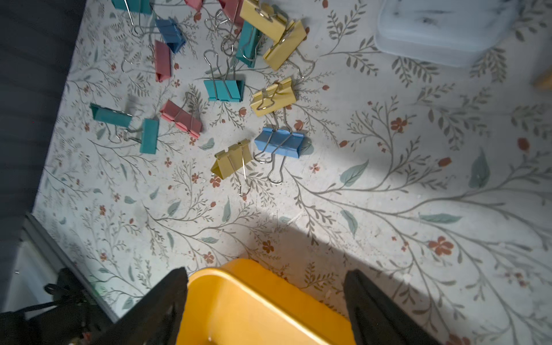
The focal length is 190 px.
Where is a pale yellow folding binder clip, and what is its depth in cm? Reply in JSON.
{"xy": [274, 97], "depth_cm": 22.1}
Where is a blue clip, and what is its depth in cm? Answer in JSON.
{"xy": [171, 34], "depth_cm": 29.1}
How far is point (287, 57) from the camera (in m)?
0.230
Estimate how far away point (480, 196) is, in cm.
16.0
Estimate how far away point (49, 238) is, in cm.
42.0
